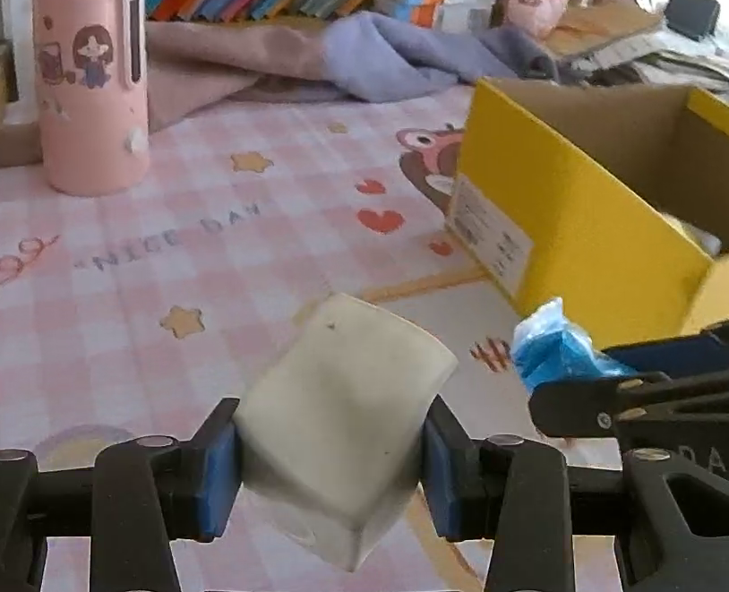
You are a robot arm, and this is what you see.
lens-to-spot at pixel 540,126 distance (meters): 0.377
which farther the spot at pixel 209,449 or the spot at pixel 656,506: spot at pixel 209,449
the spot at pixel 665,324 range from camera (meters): 0.310
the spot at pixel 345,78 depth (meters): 0.638
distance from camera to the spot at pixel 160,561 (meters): 0.069
